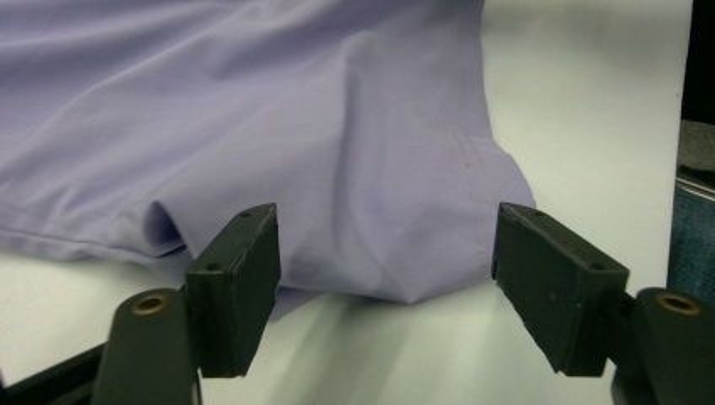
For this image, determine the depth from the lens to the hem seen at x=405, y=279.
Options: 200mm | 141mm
141mm
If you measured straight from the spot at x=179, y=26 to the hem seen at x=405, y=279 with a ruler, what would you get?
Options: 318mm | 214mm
214mm
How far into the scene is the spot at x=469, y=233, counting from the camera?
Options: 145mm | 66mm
145mm
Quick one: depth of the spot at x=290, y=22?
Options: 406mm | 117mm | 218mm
218mm
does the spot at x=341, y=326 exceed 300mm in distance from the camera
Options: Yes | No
No
